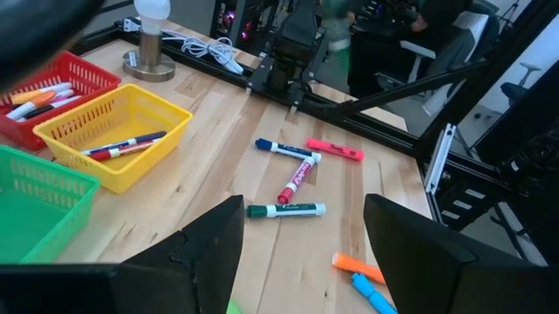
To keep a napkin apart from the yellow bin at 128,113, which side of the photo, left or right, should it be placed on? -> right
If you covered the half of the photo that doesn't show the part of the yellow bin at 128,113, which half would stay visible, left or right? -> left
